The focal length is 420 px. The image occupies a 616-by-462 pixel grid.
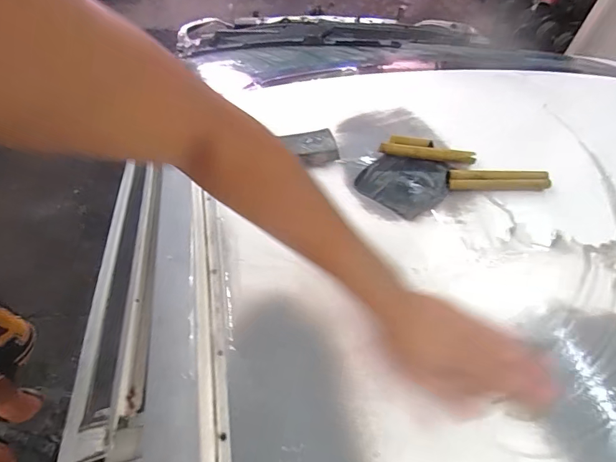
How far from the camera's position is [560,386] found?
1.344 ft

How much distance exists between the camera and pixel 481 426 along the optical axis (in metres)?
0.388

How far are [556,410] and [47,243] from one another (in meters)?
2.243

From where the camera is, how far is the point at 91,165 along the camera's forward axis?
206.0 cm

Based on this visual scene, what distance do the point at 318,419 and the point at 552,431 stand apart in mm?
217

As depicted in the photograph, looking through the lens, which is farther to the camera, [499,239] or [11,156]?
[11,156]

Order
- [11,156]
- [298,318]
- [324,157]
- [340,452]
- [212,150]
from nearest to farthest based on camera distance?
[212,150], [340,452], [298,318], [324,157], [11,156]

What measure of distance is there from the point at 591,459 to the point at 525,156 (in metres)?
0.492

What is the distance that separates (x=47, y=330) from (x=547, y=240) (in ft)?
6.277

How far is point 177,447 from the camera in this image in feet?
1.330

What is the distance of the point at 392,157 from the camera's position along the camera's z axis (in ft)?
2.033

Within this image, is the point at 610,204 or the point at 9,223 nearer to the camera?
the point at 610,204

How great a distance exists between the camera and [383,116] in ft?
2.325

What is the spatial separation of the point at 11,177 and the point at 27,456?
58.17 inches

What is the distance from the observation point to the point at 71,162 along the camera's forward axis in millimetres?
2051

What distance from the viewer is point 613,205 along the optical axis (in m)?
0.574

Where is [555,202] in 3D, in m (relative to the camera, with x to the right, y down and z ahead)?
(0.336, -0.039, 0.569)

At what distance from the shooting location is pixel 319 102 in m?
0.865

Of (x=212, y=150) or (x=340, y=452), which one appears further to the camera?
(x=340, y=452)

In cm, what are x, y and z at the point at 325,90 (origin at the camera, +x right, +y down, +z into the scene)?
(3.5, -28.4, 84.7)

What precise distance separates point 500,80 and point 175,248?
0.709 m

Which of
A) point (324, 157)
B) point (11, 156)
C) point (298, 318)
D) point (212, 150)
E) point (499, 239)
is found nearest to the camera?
point (212, 150)

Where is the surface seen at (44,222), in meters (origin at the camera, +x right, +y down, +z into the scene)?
(-1.297, -0.042, 2.064)
